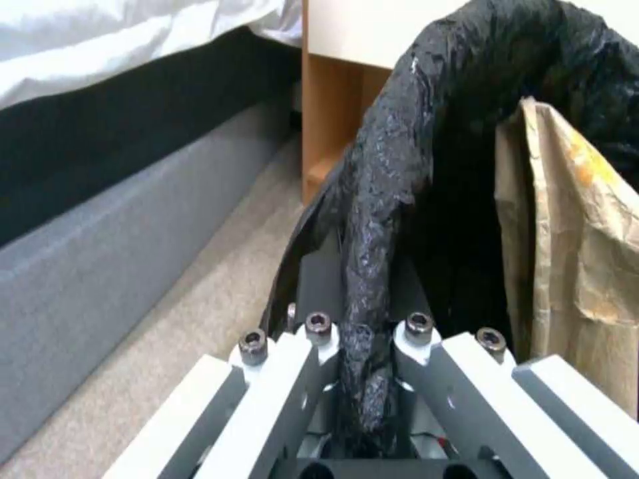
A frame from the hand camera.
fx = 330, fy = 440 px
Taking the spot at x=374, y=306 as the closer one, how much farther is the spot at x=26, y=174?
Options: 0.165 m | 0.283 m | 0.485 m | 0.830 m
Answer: 0.283 m
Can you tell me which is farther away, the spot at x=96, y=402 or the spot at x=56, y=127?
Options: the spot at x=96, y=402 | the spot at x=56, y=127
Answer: the spot at x=96, y=402
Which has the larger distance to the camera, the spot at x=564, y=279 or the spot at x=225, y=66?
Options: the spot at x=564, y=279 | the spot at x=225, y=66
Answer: the spot at x=225, y=66
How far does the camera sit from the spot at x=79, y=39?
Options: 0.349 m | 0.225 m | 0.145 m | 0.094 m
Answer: 0.349 m
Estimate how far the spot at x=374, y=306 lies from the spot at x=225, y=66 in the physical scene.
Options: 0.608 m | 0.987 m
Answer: 0.608 m
